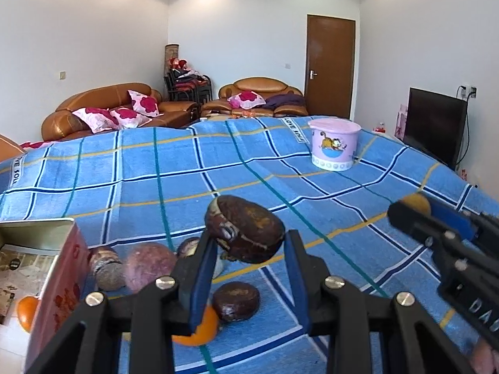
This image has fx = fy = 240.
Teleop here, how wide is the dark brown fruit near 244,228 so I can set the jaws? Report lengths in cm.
approximately 4 centimetres
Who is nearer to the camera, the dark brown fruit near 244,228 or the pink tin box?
the dark brown fruit
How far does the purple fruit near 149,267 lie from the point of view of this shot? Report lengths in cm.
approximately 16 centimetres
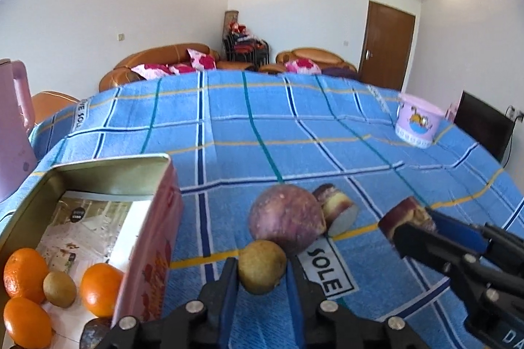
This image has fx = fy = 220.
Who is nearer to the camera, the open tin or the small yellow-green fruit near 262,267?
the small yellow-green fruit
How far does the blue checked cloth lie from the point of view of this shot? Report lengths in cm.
approximately 31 centimetres
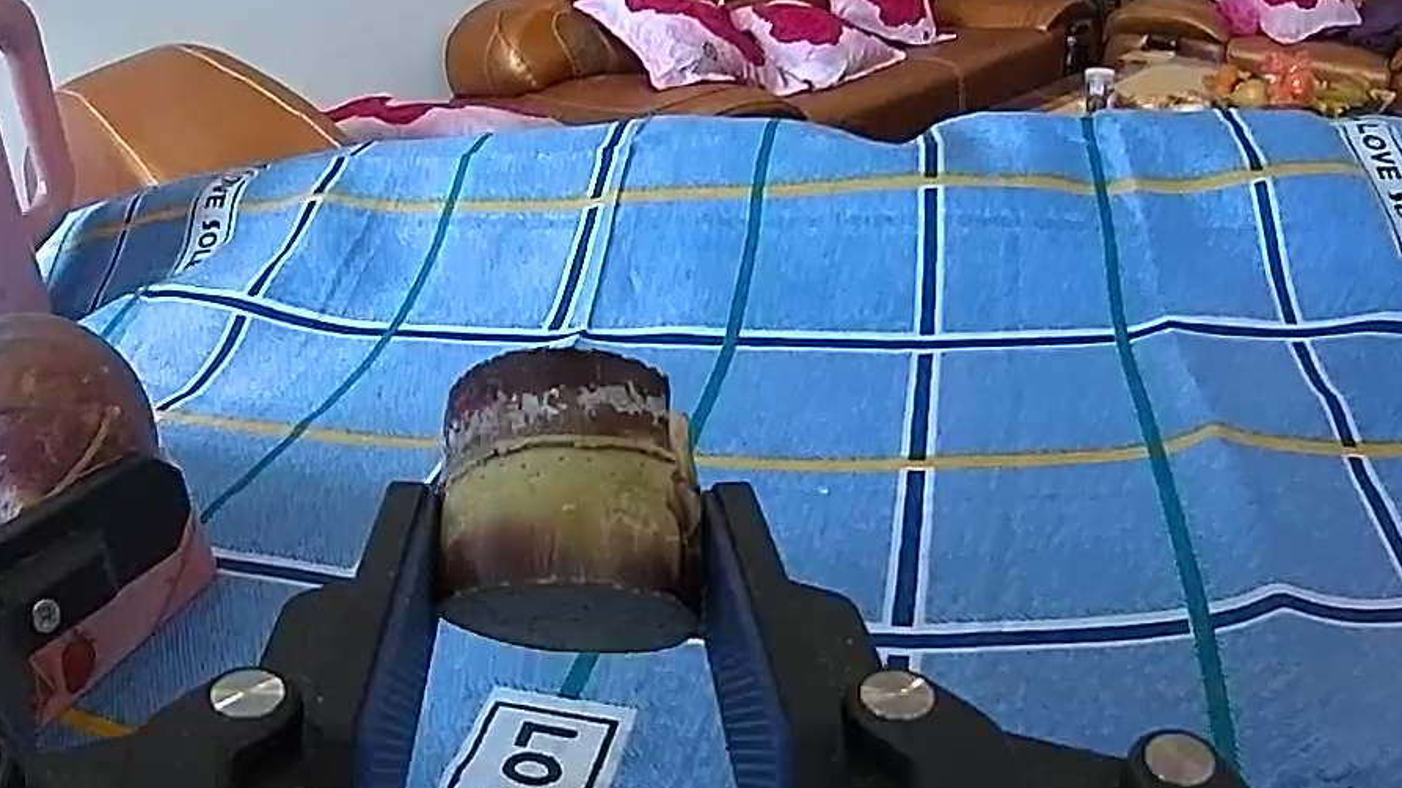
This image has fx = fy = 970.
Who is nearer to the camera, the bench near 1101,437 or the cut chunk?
the cut chunk
